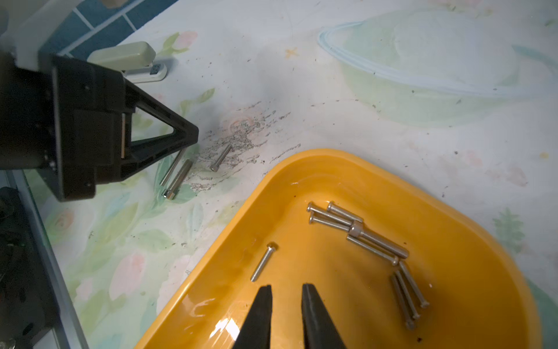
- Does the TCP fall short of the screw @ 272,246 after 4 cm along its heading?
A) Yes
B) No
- A)
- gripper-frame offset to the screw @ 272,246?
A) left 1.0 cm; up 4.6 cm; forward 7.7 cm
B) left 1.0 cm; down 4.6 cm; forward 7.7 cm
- B)
